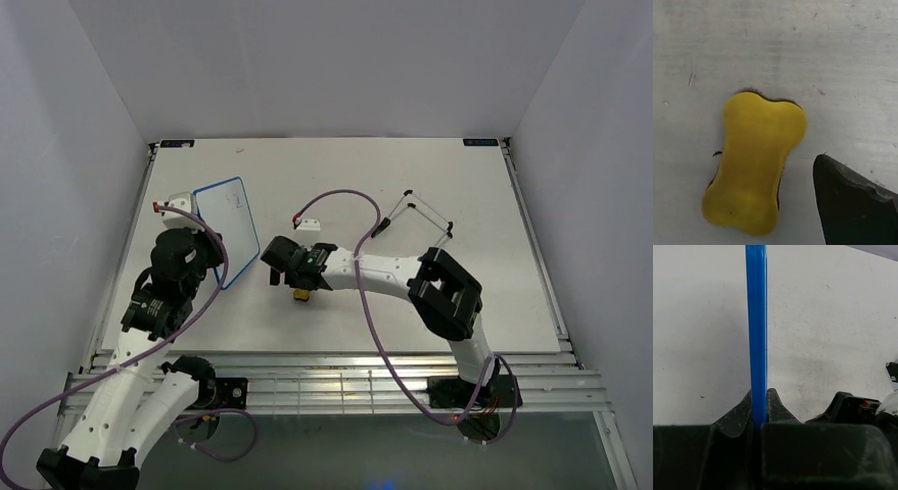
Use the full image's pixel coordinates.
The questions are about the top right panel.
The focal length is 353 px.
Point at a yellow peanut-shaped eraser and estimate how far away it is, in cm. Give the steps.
Pixel: (754, 164)
Edges: (735, 227), (769, 99)
Size in the image = √((769 - 735)² + (227 - 99)²) = 132 px
Actual size ≈ 6.8 cm
Distance from the camera = focal length × actual size / size in the image = 353 × 6.8 / 132 = 18.2 cm
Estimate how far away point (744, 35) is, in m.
0.176
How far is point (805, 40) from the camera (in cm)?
17.1
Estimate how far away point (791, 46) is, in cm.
17.3
